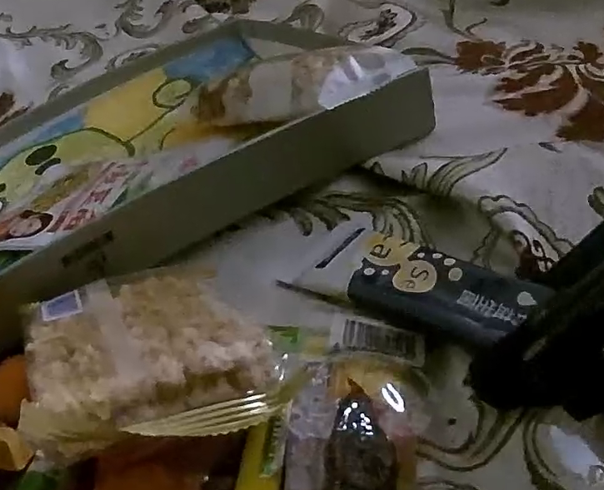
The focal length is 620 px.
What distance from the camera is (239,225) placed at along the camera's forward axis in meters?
0.296

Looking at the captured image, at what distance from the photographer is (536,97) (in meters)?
0.316

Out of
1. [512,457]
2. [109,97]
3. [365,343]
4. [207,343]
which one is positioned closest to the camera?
[512,457]

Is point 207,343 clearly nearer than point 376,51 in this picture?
Yes

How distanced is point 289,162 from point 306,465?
15.1 cm

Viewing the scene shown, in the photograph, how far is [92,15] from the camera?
64.4cm

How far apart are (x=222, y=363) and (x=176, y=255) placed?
0.116 meters

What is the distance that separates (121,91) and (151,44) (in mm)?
148

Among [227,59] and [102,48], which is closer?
[227,59]

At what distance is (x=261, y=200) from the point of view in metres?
0.284

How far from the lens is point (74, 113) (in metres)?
0.459

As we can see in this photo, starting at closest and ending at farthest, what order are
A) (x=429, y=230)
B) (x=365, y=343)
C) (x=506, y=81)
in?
(x=365, y=343)
(x=429, y=230)
(x=506, y=81)

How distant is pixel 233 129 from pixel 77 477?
0.766ft

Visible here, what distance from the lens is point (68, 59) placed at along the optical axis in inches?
23.62

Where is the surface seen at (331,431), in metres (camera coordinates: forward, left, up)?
(0.175, -0.008, -0.054)

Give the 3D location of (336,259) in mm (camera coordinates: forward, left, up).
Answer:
(258, -15, -6)

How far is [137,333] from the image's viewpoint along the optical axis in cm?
19.6

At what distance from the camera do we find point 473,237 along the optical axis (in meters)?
0.245

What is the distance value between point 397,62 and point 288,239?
10.2cm

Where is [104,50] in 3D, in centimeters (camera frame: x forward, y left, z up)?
(60.5, 20.5, 21.1)

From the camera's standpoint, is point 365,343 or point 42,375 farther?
point 365,343

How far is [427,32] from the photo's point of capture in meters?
0.414

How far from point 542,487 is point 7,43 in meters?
0.675
